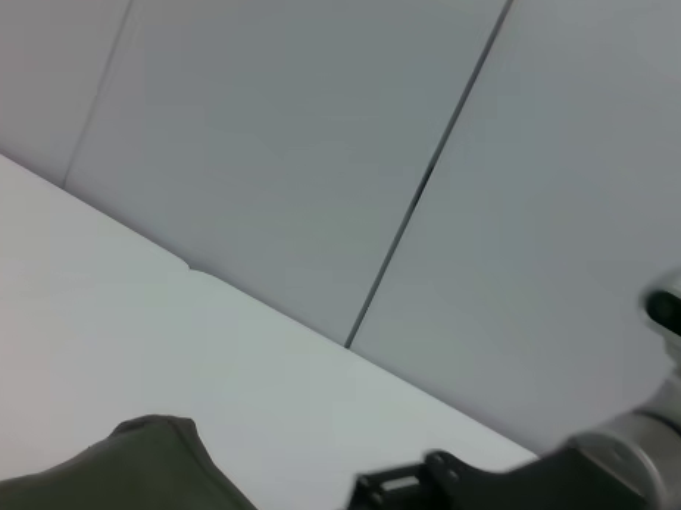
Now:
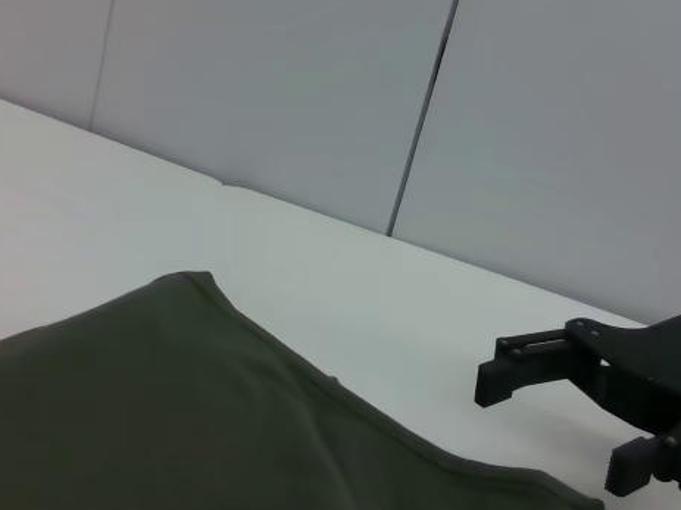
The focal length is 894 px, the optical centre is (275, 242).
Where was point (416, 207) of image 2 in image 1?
[379, 323]
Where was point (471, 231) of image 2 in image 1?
[429, 355]
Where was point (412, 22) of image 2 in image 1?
[403, 146]
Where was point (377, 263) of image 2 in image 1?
[336, 380]
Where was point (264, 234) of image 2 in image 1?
[229, 333]
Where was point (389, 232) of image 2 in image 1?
[347, 343]
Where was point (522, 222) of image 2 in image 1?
[480, 356]
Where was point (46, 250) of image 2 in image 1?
[16, 339]
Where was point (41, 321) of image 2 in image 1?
[10, 434]
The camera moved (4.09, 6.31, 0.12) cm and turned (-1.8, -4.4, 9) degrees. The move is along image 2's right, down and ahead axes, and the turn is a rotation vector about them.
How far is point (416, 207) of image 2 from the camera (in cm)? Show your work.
Match in image 1: (379, 323)
Lens distortion: small
With the camera's turn undone = (379, 323) rotated by (1.8, 4.4, -9) degrees = (458, 273)
Disparity in y = 273 - 207 = 66 px
Pixels from centre = 273 - 242 = 31 px
Depth = (focal length * move down - pixels from centre * move ahead) / disparity = (894 * 6.31 - 31 * 0.12) / 66 = (5641.14 - 3.72) / 66 = 5637.42 / 66 = 85.4 cm
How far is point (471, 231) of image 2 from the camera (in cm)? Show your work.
Match in image 1: (429, 355)
Lens distortion: small
With the camera's turn undone = (429, 355) rotated by (1.8, 4.4, -9) degrees = (514, 297)
Disparity in y = 297 - 231 = 66 px
Pixels from centre = 297 - 242 = 55 px
Depth = (focal length * move down - pixels from centre * move ahead) / disparity = (894 * 6.31 - 55 * 0.12) / 66 = (5641.14 - 6.6) / 66 = 5634.54 / 66 = 85.4 cm
